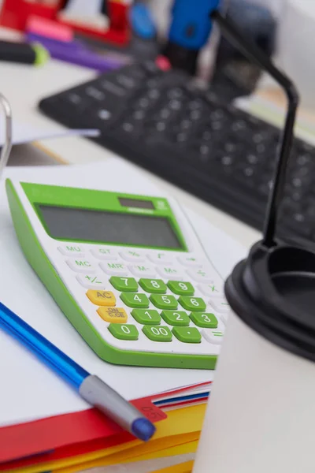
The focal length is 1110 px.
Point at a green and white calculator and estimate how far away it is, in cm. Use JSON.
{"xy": [123, 273], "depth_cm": 63.1}
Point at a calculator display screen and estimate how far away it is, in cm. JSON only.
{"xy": [109, 227], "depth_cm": 67.6}
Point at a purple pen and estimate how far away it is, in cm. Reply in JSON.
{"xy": [76, 54], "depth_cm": 108.0}
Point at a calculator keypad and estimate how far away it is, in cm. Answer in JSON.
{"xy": [150, 299], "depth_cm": 61.8}
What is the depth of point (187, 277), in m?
0.654
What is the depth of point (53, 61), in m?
1.071
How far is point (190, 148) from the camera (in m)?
0.872
